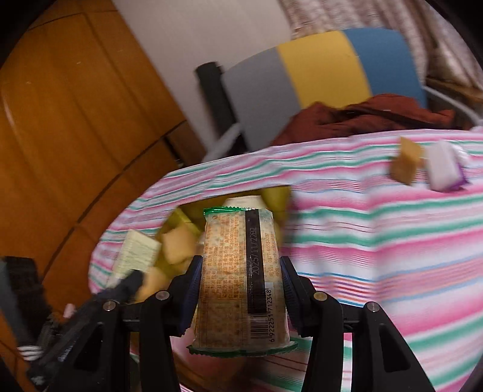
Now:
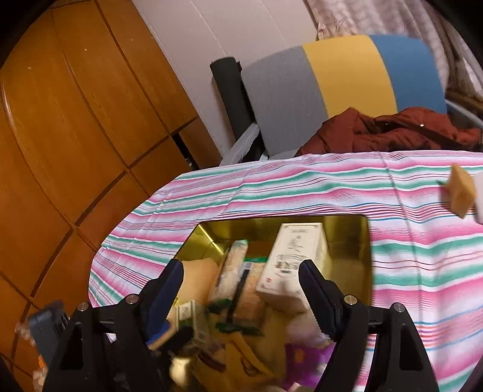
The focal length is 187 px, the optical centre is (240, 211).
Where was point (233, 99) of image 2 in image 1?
[216, 101]
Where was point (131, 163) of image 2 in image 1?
[125, 166]
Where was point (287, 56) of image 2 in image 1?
[263, 58]
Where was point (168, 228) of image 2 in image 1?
[156, 217]
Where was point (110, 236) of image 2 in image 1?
[109, 231]
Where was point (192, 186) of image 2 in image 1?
[177, 182]
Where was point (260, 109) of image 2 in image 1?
[241, 109]
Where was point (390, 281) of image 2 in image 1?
[319, 239]
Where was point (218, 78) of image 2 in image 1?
[202, 83]
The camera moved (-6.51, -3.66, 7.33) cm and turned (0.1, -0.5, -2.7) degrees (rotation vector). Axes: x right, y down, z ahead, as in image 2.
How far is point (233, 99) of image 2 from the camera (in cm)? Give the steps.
In image 1: (216, 101)
Lens distortion: too large to triangulate
Depth: about 94.6 cm
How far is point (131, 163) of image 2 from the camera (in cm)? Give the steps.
In image 1: (125, 166)
Lens distortion: too large to triangulate
Depth: about 77.6 cm
